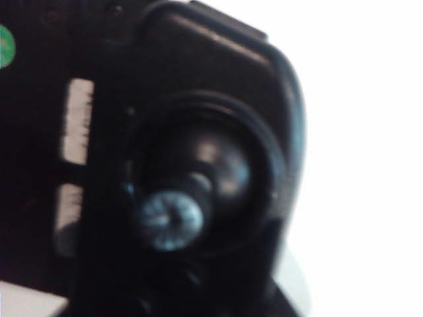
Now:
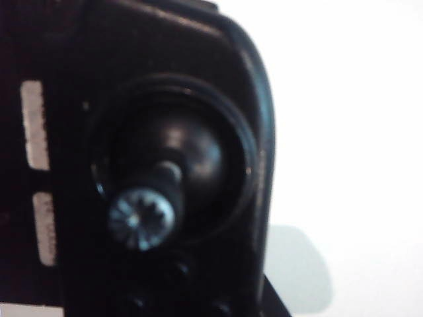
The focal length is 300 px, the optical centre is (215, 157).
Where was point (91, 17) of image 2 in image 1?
moved
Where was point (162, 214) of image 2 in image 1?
moved
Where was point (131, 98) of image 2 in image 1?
moved
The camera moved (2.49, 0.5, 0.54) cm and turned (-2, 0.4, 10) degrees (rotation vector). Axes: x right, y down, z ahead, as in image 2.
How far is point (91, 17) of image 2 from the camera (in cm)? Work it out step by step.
Same point in image 1: it moved, so can't triangulate
Depth ≈ 6.3 cm
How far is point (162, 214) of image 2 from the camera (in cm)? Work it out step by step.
Same point in image 1: it moved, so can't triangulate
Depth ≈ 6.2 cm
